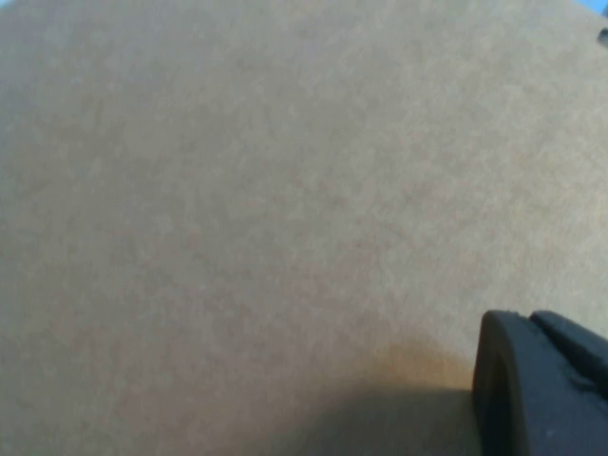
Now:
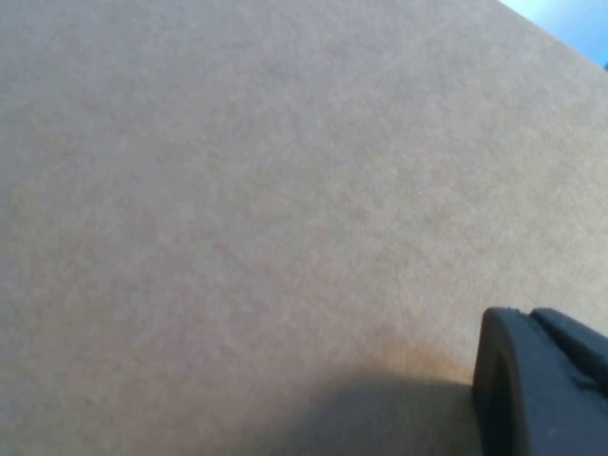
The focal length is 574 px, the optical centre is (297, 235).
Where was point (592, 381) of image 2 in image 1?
on the gripper
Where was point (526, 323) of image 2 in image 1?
on the gripper
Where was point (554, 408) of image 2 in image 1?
on the gripper
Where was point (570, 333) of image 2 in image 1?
on the gripper
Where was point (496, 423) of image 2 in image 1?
on the gripper
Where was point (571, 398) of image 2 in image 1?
on the gripper
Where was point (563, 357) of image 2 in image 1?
on the gripper
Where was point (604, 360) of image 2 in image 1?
on the gripper
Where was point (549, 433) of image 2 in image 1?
on the gripper
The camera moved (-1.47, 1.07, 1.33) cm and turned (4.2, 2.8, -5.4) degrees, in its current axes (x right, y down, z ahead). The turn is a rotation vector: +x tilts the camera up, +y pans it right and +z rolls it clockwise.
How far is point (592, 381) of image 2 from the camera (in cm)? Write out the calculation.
Match in image 1: it moves with the camera, so can't triangulate
Estimated depth ≈ 8.9 cm
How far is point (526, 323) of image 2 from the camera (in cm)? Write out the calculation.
Match in image 1: it moves with the camera, so can't triangulate
Estimated depth ≈ 11.2 cm
